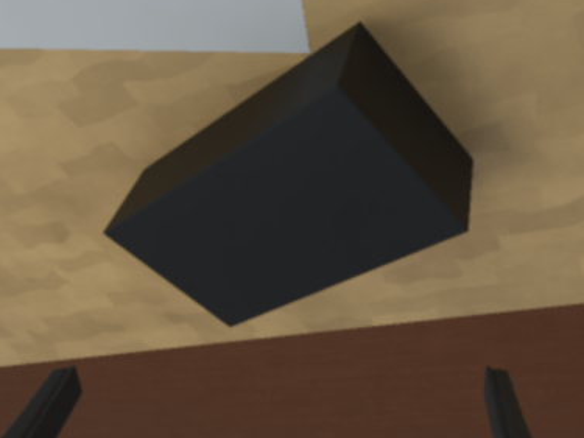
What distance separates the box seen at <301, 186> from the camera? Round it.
22cm.

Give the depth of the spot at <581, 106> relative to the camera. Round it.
22cm.

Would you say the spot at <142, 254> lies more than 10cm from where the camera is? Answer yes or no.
Yes.

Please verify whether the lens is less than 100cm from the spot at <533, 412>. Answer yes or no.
No.

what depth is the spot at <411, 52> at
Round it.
22cm.

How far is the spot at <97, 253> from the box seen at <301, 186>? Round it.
18cm.

